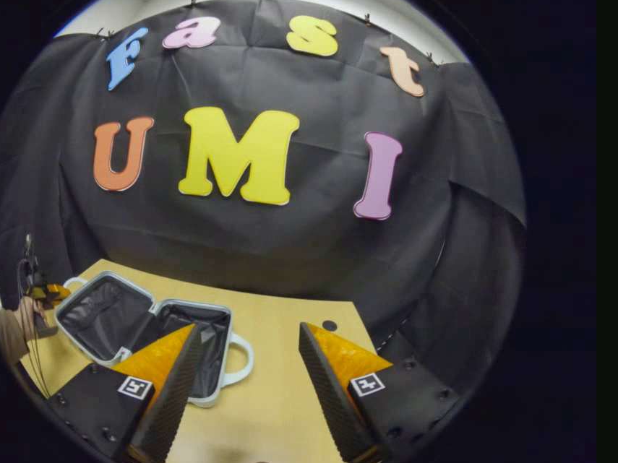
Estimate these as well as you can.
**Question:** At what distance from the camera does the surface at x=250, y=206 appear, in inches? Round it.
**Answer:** Around 30 inches.

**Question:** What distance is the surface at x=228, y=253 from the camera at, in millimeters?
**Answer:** Estimated at 794 millimeters.

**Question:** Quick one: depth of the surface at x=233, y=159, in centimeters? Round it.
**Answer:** Roughly 71 centimeters.

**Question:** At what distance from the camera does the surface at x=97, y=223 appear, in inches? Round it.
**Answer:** The depth is 28 inches.

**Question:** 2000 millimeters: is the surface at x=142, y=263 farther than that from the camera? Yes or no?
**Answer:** No.

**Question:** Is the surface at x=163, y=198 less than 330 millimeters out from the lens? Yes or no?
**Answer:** No.

